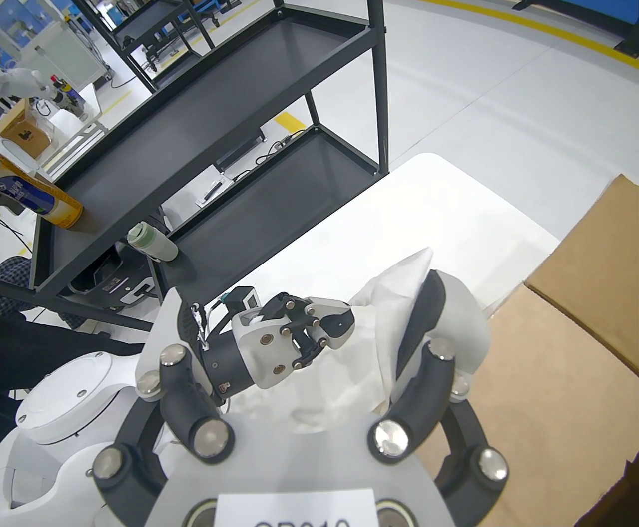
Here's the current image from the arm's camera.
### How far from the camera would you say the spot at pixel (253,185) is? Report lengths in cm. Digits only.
82.3

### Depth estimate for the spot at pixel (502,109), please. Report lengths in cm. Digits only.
114.4

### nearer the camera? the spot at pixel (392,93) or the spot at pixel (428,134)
spot at pixel (428,134)

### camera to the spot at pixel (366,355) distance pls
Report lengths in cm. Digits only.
33.0

